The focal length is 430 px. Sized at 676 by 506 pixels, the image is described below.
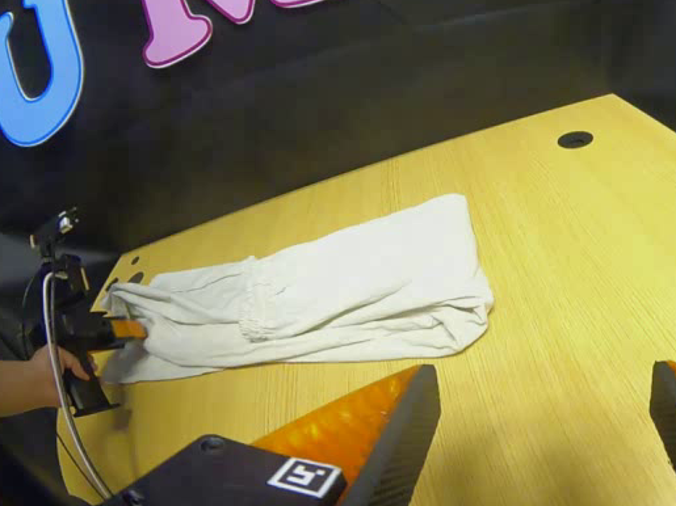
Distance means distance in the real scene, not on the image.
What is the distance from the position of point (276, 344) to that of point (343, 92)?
1.374ft

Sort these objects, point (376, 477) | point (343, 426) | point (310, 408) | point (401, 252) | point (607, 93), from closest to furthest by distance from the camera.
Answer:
point (376, 477) → point (343, 426) → point (310, 408) → point (401, 252) → point (607, 93)

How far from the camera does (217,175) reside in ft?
2.40

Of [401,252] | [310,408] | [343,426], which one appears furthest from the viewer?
[401,252]

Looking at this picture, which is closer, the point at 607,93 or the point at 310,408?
the point at 310,408

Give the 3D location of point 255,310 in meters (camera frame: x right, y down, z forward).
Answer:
(-0.107, 0.079, 0.515)

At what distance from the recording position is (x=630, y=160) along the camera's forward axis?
17.29 inches

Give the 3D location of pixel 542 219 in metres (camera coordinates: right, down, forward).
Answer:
(0.231, -0.041, 0.436)

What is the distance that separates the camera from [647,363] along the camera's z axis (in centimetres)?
25.0

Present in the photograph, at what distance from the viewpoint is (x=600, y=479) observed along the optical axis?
0.21 m

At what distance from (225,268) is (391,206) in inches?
11.25

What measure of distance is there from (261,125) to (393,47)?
0.817 feet

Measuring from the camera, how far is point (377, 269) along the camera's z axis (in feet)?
1.58

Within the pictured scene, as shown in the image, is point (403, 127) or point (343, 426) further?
point (403, 127)

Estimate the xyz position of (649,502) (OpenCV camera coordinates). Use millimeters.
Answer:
(165, 201, 175)

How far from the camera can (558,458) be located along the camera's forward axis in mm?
239

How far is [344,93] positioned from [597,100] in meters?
0.46

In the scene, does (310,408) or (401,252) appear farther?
(401,252)

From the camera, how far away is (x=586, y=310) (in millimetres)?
319

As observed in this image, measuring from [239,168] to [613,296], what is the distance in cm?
62.2

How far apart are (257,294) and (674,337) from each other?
18.23 inches

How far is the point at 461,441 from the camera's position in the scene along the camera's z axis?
29.1 cm

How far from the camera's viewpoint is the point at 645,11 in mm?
439
